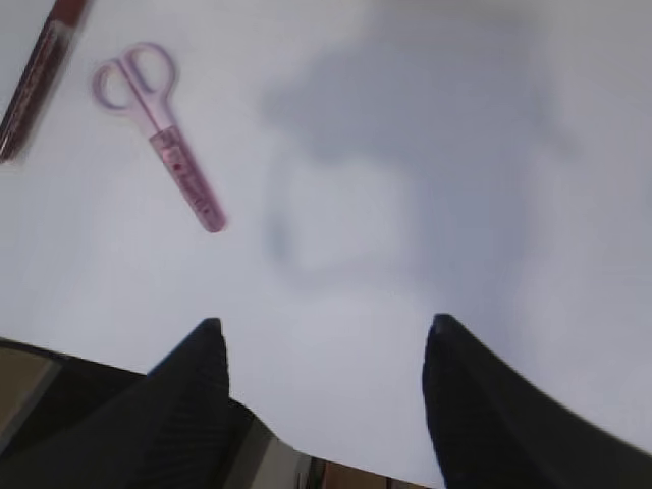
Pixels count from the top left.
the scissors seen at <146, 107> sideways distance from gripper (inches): left: 4
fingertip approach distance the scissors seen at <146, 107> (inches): 8
